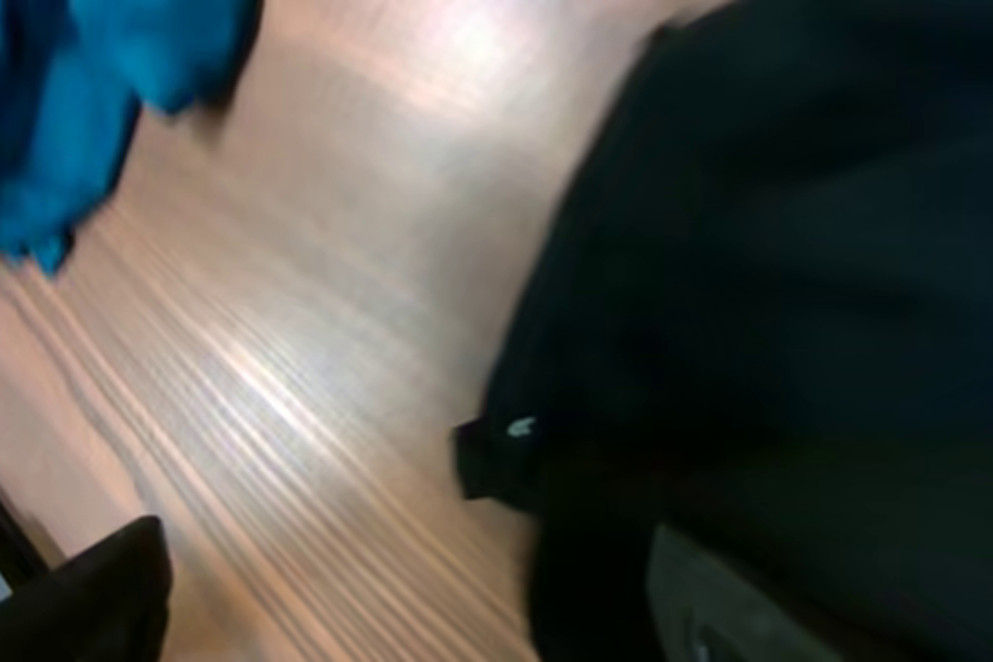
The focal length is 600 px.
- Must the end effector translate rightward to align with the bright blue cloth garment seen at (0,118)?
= No.
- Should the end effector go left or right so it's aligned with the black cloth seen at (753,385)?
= right
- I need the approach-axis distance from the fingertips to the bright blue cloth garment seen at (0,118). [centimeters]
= 29.3
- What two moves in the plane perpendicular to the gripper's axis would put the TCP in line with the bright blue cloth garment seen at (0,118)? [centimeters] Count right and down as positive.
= -25.0, -4.0
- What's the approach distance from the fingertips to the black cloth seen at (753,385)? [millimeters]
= 78
